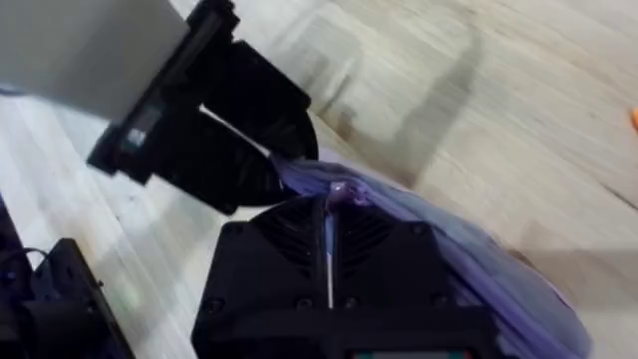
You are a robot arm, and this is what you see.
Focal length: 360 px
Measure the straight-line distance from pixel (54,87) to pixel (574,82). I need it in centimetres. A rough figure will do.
30 centimetres
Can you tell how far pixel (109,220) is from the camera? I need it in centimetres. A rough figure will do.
40 centimetres
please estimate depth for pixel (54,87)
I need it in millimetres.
116 millimetres
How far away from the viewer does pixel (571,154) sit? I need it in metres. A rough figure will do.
0.25 metres
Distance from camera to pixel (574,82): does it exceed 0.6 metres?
No
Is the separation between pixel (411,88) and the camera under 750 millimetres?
Yes
